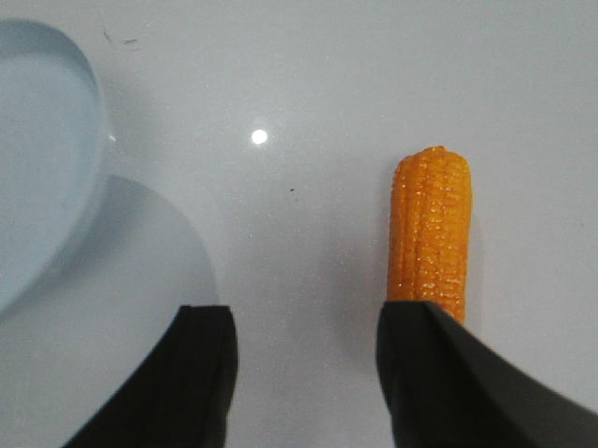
distance camera the surface at column 169, row 410
No need to be exact. Spell it out. -> eight centimetres
What is the depth value of the surface at column 223, row 236? No need to be exact. Spell it out. -> thirty centimetres
From this vantage point, how far off is the surface at column 377, row 236? No need to be exact. Spell it out. -> twenty-nine centimetres
Depth reading at the surface at column 421, row 168? No need to be exact. Spell it out. -> twenty-five centimetres
Distance of the surface at column 526, row 328 from the lens? No need to be exact. Spell it out. -> twenty-six centimetres
